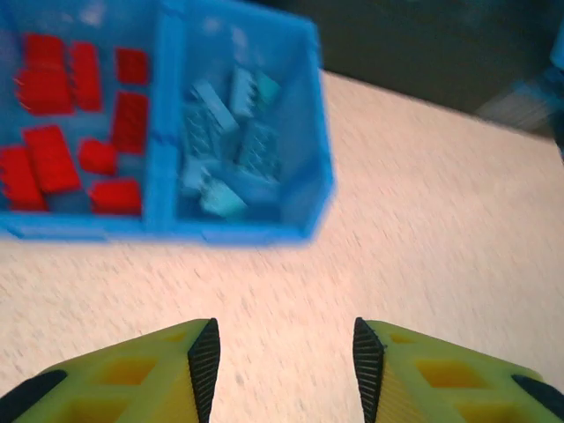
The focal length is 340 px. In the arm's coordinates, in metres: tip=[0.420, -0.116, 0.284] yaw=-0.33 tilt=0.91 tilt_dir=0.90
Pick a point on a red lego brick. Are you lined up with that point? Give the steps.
Red lego brick: pixel (51, 162)
Where the gripper would land if it went straight down: (177, 339)
Error right in the image ~ -0.134 m
Error up in the image ~ 0.153 m
Image right, in the arm's axes = (cos(yaw), sin(yaw)) = (cos(-0.33), sin(-0.33)) = (0.946, -0.324)
Image up, in the arm's axes = (-sin(yaw), cos(yaw)) = (0.324, 0.946)
Move = error right * image right + error up * image up = -0.134 * (0.946, -0.324) + 0.153 * (0.324, 0.946) = (-0.077, 0.188) m
Goal = tip + move = (0.420, -0.116) + (-0.077, 0.188) = (0.343, 0.072) m
Distance to move = sqrt((-0.077)**2 + 0.188**2) = 0.203 m
Lined up (within 0.02 m)? 0.203 >= 0.02, so no
